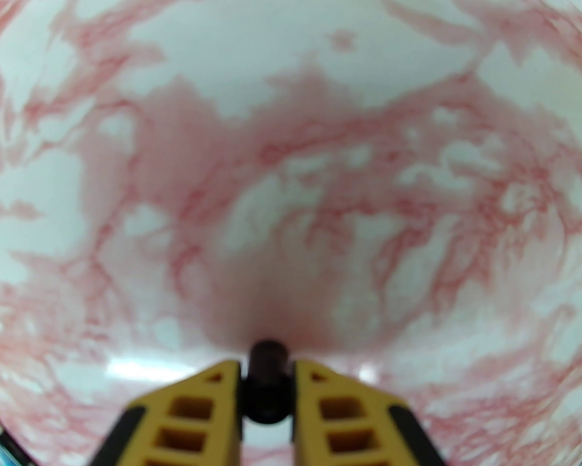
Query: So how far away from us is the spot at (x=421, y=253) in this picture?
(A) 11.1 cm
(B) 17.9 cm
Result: A
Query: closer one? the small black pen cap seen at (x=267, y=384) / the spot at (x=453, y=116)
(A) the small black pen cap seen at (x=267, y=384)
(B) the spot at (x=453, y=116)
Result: A
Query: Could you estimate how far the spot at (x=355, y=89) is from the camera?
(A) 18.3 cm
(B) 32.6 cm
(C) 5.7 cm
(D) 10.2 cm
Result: D
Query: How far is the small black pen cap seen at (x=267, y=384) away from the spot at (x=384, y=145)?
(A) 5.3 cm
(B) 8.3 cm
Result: B
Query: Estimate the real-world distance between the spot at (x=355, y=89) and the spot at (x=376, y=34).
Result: 2.5 cm
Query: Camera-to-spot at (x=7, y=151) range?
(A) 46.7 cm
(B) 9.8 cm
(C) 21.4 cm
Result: B
